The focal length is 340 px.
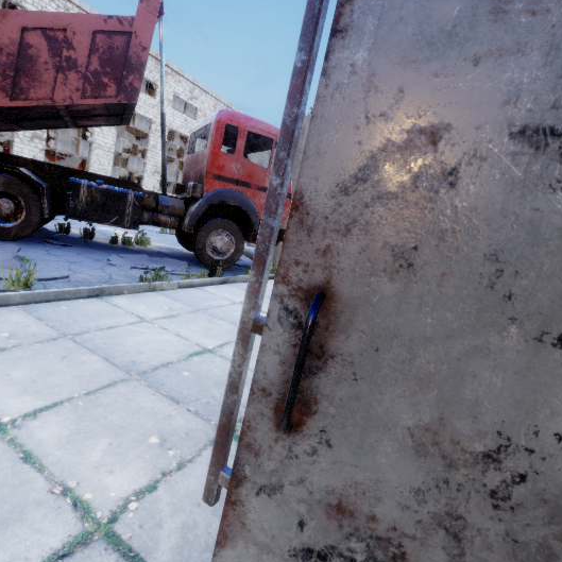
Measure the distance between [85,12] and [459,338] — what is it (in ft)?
90.0

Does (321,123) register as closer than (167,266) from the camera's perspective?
Yes

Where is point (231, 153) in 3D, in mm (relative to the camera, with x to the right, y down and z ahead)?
(-1220, -3081, 8134)

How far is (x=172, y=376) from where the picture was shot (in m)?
3.04

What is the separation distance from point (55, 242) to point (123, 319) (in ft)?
14.7

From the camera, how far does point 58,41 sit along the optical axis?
586cm

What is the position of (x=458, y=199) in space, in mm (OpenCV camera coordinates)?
(431, -200, 845)

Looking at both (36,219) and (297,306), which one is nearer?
(297,306)

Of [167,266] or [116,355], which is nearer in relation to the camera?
[116,355]

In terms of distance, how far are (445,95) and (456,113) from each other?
0.05 m

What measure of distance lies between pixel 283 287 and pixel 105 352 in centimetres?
284

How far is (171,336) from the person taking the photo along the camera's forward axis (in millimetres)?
3911

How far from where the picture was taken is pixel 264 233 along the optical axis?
1589 millimetres

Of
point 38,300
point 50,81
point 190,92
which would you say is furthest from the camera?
point 190,92

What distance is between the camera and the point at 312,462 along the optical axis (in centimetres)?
103

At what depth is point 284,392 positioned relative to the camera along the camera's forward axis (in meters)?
1.03

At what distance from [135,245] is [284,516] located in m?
9.53

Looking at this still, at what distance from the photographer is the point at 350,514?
101cm

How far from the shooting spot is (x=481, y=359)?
0.87 meters

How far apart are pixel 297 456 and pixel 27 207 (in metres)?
7.56

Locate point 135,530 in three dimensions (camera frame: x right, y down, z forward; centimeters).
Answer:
(-69, 118, 160)

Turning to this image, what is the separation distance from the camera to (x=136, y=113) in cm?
2437

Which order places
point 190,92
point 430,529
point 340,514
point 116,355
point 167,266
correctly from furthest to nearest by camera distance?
point 190,92 > point 167,266 > point 116,355 > point 340,514 > point 430,529
